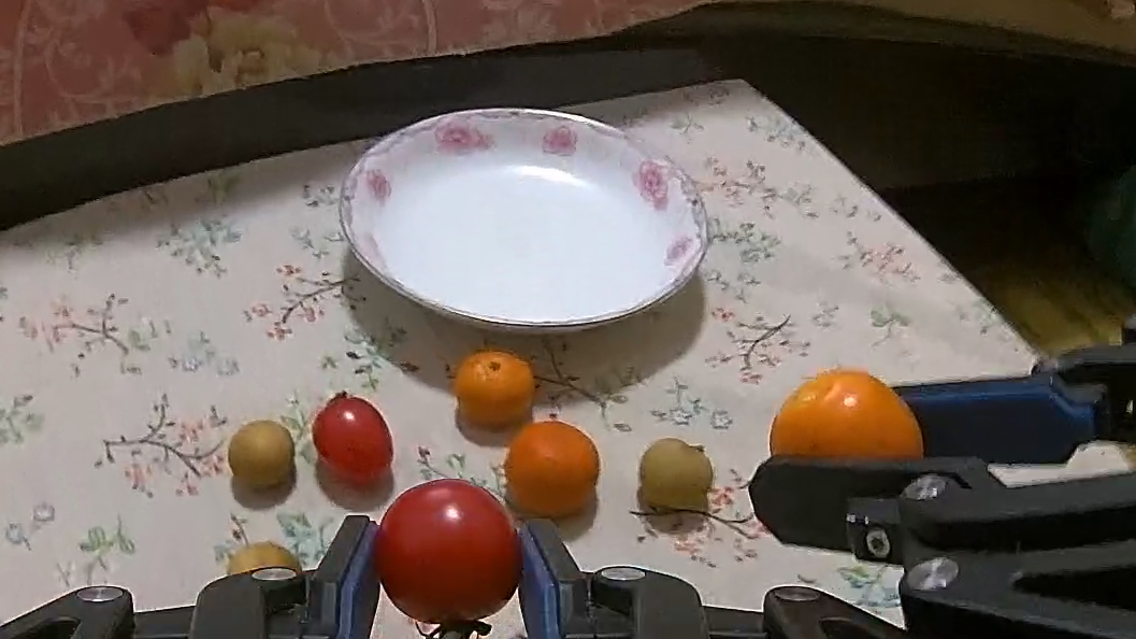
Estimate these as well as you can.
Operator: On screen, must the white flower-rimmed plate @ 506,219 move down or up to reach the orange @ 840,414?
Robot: down
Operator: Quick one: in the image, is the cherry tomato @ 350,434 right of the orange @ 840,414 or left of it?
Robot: left
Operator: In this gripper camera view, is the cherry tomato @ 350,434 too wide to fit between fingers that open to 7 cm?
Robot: no
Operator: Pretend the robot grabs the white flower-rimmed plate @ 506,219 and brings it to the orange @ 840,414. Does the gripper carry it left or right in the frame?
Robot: right
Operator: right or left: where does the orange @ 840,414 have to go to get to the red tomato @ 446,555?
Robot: left
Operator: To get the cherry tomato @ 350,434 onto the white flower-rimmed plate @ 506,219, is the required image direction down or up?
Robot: up
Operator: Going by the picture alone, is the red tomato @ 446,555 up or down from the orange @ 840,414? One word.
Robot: down
